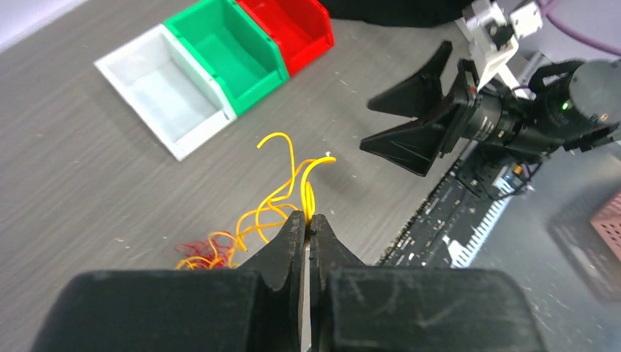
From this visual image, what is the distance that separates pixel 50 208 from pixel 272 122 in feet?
1.233

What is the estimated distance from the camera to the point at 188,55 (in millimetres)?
499

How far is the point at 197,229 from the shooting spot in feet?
1.686

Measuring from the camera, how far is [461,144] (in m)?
0.644

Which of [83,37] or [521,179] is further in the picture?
[521,179]

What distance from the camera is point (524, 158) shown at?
532mm

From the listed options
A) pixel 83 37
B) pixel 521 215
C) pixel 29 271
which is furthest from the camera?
pixel 521 215

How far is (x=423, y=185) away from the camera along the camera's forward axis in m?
0.606

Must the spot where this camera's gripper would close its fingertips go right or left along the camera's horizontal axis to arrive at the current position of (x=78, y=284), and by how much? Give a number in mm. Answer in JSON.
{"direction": "left", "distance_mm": 23}

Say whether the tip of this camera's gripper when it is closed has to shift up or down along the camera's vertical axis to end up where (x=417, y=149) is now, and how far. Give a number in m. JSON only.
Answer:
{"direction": "up", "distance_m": 0.048}

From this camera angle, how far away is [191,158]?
0.539 meters

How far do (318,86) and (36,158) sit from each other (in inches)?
19.19

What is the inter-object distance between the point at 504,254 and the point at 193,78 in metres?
0.654

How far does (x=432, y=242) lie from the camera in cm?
58.1

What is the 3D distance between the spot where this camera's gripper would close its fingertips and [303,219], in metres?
0.020

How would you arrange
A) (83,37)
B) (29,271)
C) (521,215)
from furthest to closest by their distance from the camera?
(521,215)
(83,37)
(29,271)

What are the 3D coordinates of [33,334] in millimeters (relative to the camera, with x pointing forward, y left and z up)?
(441, 390, -220)

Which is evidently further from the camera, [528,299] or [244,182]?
[528,299]

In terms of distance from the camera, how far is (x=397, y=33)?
26.83 inches

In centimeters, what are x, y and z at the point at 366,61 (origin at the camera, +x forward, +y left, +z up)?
(64.9, -11.6, 23.8)

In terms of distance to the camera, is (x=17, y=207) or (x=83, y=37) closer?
(x=17, y=207)

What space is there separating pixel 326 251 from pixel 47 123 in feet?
2.005

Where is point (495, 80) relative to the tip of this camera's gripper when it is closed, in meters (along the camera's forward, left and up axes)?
(0.182, -0.198, 0.121)

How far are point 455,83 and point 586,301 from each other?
0.587 m

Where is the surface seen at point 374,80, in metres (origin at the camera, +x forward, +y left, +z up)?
(0.643, -0.131, 0.198)

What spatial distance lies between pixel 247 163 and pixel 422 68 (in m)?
0.320

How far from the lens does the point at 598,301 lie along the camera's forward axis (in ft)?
2.008
